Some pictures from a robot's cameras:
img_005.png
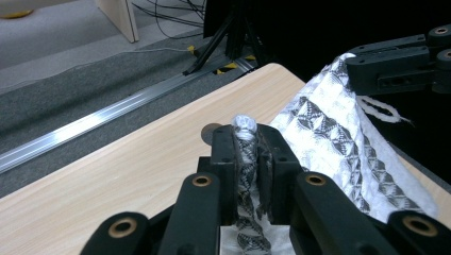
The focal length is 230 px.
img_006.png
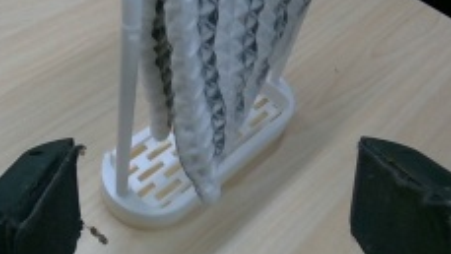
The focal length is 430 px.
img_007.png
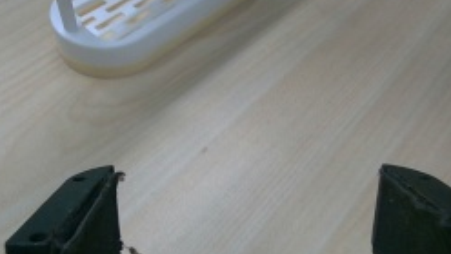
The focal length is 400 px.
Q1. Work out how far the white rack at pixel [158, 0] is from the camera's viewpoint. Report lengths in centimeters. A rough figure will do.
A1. About 27 centimetres.

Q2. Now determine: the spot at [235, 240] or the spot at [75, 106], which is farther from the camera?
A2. The spot at [75, 106].

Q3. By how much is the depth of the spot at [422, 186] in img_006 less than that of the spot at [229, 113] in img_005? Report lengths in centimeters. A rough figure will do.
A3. 37 centimetres.

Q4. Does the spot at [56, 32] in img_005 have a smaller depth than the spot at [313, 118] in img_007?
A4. No.

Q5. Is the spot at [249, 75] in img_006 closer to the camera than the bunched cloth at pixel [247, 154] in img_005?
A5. No.

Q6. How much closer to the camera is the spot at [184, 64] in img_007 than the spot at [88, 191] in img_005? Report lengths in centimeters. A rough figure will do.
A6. 7 centimetres.

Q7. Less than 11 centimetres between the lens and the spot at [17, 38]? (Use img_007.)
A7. No.

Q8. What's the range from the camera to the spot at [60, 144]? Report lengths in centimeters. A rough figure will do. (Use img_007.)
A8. About 21 centimetres.

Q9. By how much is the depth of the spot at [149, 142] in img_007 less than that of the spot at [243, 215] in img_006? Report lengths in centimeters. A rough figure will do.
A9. 8 centimetres.

